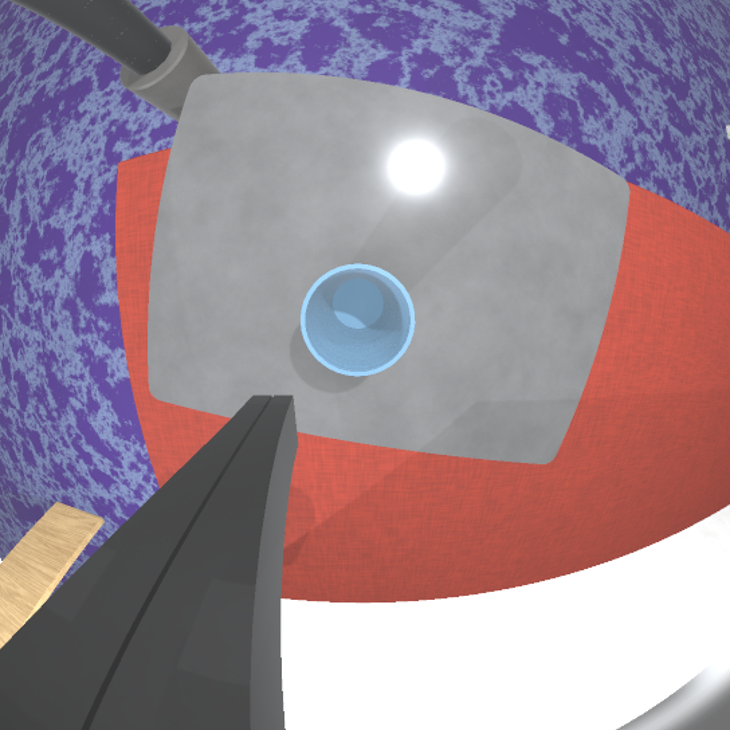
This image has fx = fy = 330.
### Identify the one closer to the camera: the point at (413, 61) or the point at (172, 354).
the point at (172, 354)

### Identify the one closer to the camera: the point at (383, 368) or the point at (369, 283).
the point at (383, 368)

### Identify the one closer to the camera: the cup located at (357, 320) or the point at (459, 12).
the cup located at (357, 320)

